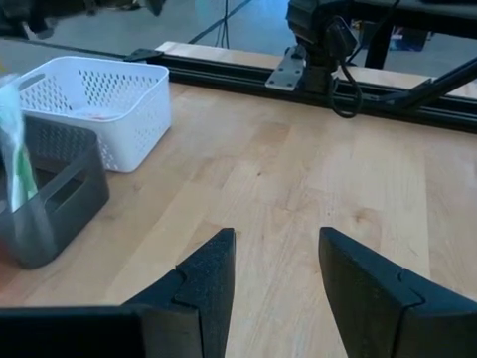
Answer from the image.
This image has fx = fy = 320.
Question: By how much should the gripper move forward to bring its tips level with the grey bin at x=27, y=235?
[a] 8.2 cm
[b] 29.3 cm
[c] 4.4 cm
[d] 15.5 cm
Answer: [d]

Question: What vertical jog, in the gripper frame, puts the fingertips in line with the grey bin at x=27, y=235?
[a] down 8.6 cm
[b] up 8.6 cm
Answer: [a]

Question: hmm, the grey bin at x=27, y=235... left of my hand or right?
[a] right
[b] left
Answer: [b]

